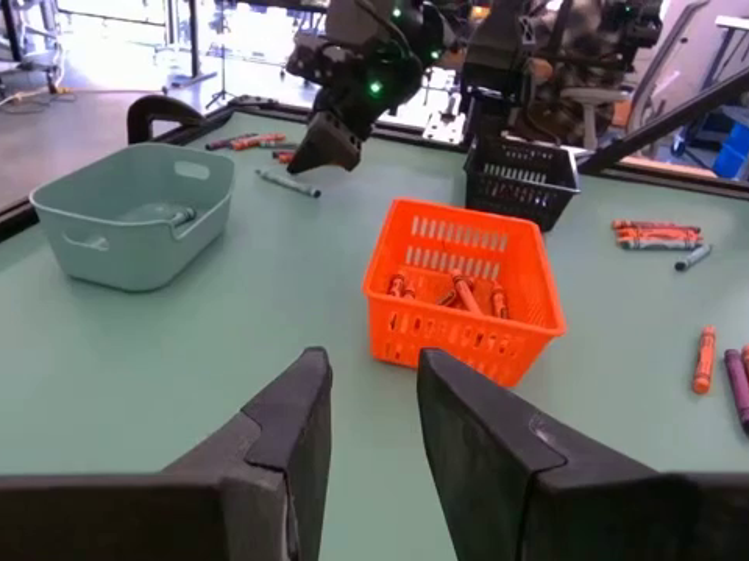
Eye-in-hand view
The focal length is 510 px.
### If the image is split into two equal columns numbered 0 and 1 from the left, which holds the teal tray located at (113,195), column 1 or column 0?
Column 0.

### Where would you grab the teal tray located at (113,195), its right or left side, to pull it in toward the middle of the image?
Right.

